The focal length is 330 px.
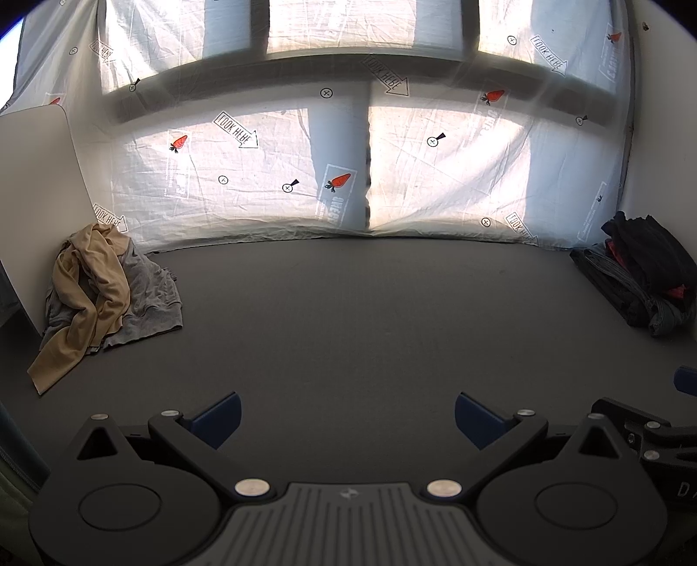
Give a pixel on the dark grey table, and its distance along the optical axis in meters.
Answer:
(349,327), 0.569 meters

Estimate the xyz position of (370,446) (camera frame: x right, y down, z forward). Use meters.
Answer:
(0.028, 0.158, 0.376)

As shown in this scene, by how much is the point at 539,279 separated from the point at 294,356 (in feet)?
2.026

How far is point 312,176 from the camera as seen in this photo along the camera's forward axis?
2.657 feet

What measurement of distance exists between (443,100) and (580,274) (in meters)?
0.594

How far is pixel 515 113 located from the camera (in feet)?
2.163

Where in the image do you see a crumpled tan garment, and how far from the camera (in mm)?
(87,296), 550 mm

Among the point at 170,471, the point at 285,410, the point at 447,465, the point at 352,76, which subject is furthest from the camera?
the point at 352,76

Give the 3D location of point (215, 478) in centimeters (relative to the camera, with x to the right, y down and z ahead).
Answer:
(-3.0, 3.6, 6.2)

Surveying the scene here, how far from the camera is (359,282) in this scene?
69.7cm

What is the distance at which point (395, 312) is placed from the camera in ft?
1.982

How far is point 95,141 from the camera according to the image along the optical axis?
2.123ft

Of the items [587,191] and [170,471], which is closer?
[170,471]

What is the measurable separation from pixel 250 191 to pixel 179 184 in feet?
0.752

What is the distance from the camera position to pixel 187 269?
78.3cm

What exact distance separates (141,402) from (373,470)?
36.2 cm

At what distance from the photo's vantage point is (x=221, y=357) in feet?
1.671

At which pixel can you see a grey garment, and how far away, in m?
(148,296), 0.639 m

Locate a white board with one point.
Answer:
(39, 183)

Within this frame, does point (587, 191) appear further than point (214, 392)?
Yes

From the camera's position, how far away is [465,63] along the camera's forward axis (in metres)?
0.593
